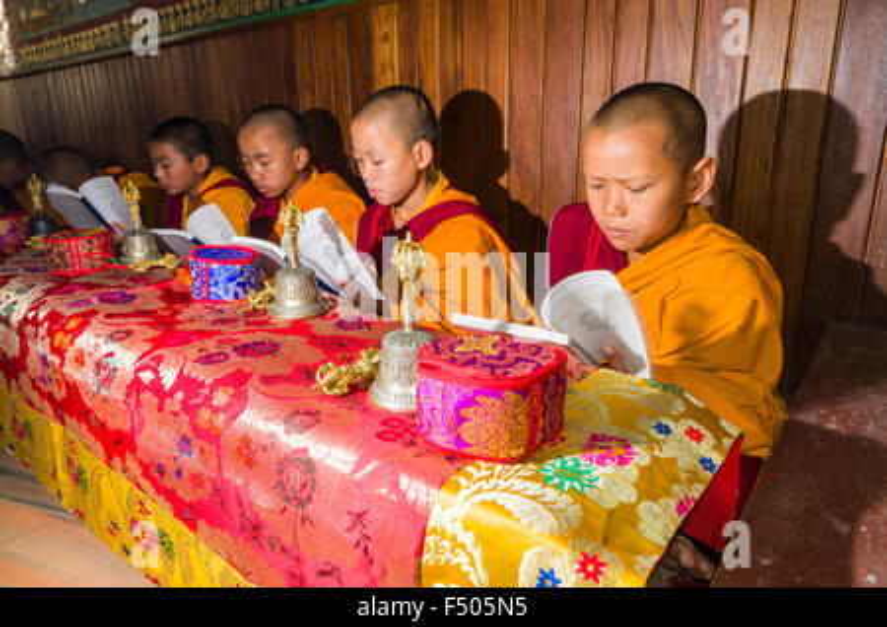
Can you tell how far the golden bell at 294,275 is from the camera?
Answer: Estimated at 98 cm.
How far is the open book at 598,318 from where the picture was taken?
Answer: That's 86 cm.
Using depth, how far is the golden bell at 294,275 from the open book at 598,318?
Answer: Around 42 cm, point to point.
Order the point at 483,255 and the monk in orange robe at 688,280 by distance to the camera: which is closest?
Answer: That would be the monk in orange robe at 688,280.
How far is the point at 866,174 from where the picture was taken?
Answer: Around 109 cm.
